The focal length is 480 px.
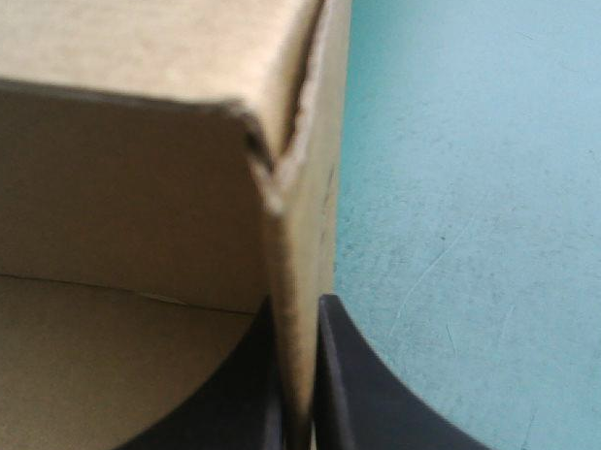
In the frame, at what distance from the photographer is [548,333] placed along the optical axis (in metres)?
0.238

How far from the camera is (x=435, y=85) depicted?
33.5cm

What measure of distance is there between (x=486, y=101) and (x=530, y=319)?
0.156 meters

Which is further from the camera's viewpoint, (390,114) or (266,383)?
(390,114)

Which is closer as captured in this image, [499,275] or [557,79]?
[499,275]

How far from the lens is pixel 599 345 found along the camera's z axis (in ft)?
0.769

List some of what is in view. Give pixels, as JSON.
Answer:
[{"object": "end wall", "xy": [304, 236]}]

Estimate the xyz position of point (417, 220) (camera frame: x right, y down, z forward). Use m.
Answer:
(0.067, -0.003, 0.275)

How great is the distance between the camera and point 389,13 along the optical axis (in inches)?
15.00

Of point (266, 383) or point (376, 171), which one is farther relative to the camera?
point (376, 171)

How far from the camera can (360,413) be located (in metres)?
0.072

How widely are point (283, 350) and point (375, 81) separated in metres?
0.285

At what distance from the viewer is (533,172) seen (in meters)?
0.292

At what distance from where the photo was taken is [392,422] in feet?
0.229

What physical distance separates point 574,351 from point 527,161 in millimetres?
118

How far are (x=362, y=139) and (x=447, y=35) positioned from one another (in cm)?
12.7

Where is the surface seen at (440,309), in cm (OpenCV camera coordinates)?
(7.1, 4.3, 24.6)

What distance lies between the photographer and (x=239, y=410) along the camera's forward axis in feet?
0.237
